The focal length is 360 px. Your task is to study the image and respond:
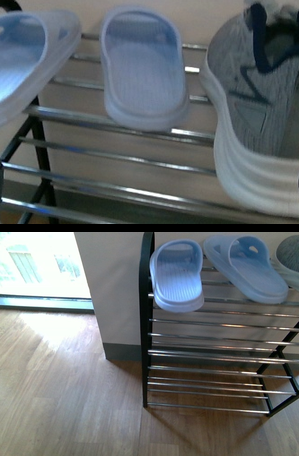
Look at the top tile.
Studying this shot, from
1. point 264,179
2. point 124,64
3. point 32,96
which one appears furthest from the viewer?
point 124,64

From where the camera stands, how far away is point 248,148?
24.5cm

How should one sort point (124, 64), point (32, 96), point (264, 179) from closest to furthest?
1. point (264, 179)
2. point (32, 96)
3. point (124, 64)

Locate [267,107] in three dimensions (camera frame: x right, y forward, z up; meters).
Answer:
(0.074, 0.233, 0.004)

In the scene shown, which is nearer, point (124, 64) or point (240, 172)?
point (240, 172)

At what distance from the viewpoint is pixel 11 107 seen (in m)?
0.32

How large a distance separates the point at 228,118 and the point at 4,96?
196 millimetres

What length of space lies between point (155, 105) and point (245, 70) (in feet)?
0.45

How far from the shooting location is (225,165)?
9.74 inches

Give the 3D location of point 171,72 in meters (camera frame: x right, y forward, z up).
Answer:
(0.026, 0.418, 0.047)

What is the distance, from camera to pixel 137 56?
44.0 centimetres

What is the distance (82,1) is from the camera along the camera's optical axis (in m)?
0.48

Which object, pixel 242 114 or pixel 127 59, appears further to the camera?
pixel 127 59

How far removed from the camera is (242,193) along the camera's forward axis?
0.772 feet

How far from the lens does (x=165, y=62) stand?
0.44 meters

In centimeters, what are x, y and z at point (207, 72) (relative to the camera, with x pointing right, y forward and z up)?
(5.8, 36.1, 4.0)

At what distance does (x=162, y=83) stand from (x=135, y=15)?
119mm

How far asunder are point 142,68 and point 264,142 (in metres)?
0.21

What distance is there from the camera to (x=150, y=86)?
0.40 m

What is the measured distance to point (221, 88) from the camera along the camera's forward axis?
29.6cm

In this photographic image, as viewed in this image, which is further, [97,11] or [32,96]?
[97,11]

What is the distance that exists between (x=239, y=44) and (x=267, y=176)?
4.37 inches

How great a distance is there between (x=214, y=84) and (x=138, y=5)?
0.19m
